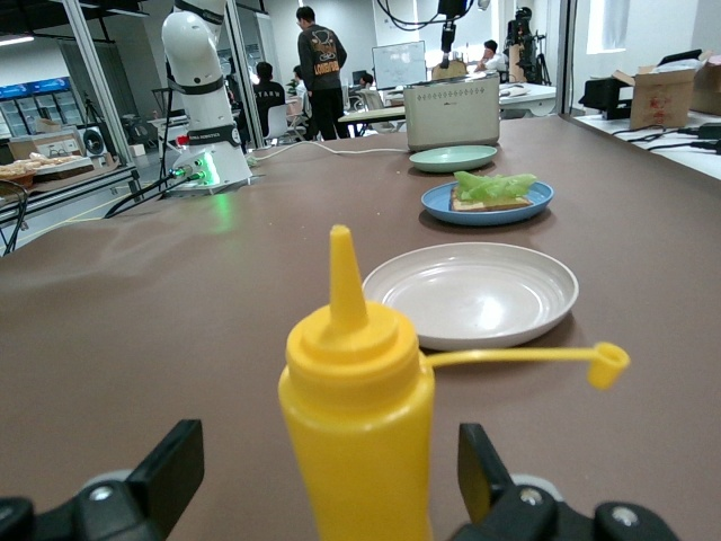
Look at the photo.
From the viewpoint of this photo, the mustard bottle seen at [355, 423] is 0.109 m away.
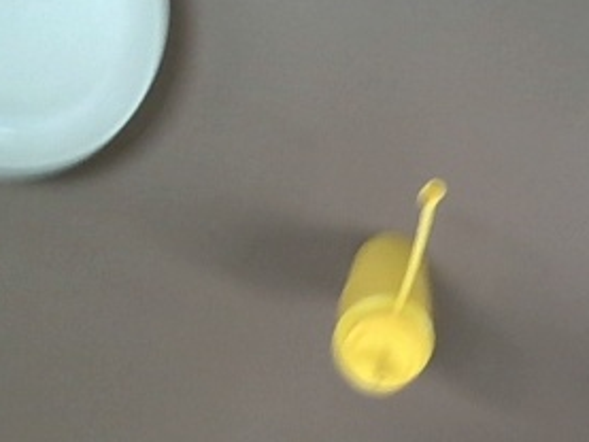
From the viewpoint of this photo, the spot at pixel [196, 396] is 0.584 m away.
